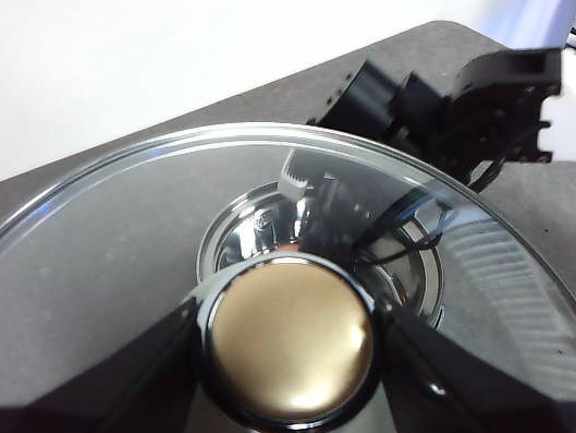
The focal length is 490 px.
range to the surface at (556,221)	70 centimetres.
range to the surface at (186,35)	80 centimetres.
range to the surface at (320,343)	11 centimetres.
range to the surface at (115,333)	51 centimetres.
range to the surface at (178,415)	11 centimetres.
